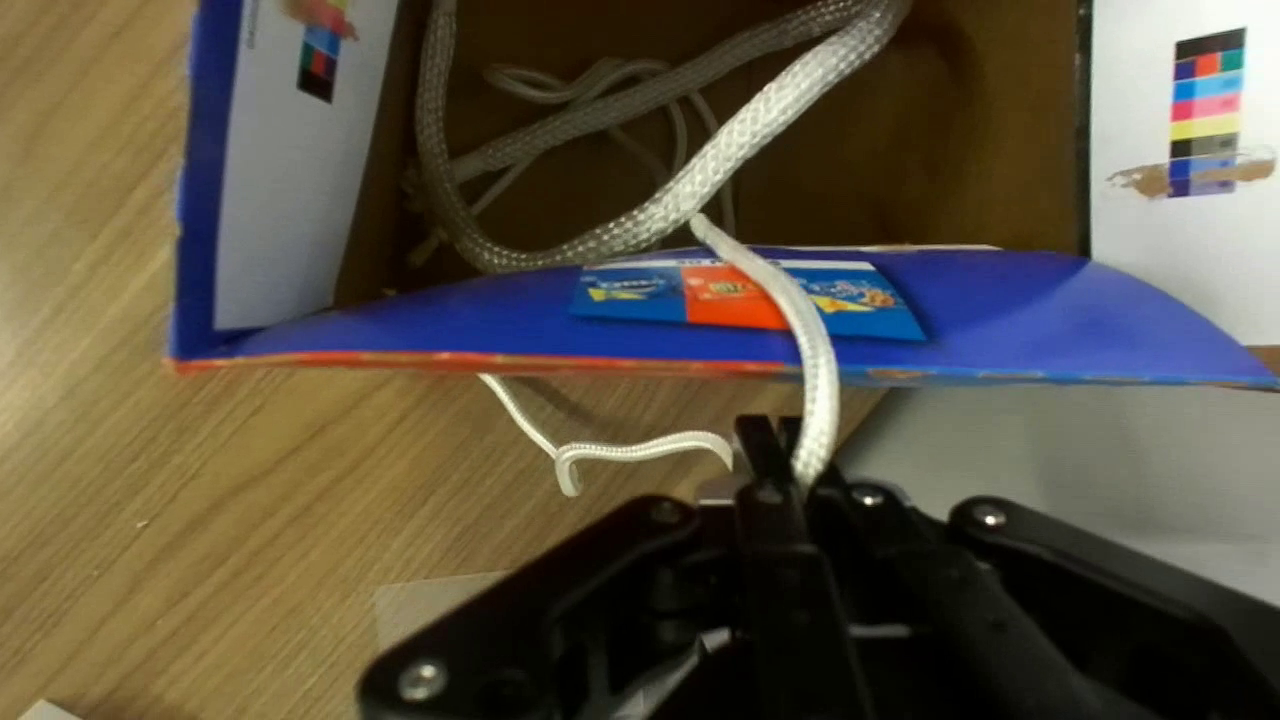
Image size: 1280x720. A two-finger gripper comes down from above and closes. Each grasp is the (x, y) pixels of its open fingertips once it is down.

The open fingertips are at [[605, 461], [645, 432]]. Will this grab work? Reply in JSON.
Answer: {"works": false, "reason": "too_narrow"}

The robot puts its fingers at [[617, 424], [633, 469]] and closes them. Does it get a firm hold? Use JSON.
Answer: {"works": true}

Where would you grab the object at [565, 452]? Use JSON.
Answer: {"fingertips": [[616, 417], [634, 476]]}

